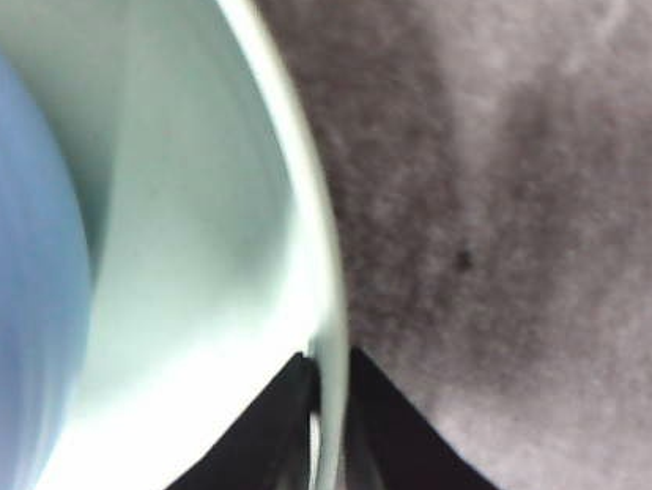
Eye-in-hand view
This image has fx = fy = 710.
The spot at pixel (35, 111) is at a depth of 4.9 in.
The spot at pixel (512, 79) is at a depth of 4.2 in.
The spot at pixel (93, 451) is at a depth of 6.0 in.
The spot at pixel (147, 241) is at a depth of 5.4 in.
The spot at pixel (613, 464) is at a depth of 4.5 in.
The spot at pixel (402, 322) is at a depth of 4.9 in.
